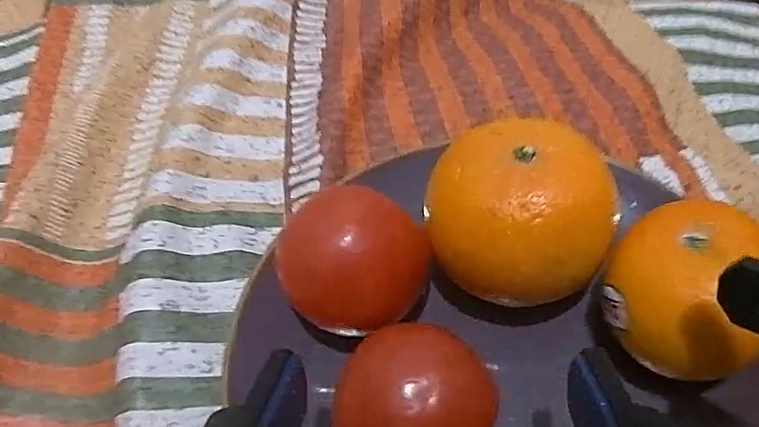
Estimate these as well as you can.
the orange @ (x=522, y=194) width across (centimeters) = 6.2
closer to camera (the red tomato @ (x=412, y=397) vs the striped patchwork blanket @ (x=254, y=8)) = red tomato
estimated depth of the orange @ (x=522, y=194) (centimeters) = 15.8
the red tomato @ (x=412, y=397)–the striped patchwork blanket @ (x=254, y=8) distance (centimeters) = 21.9
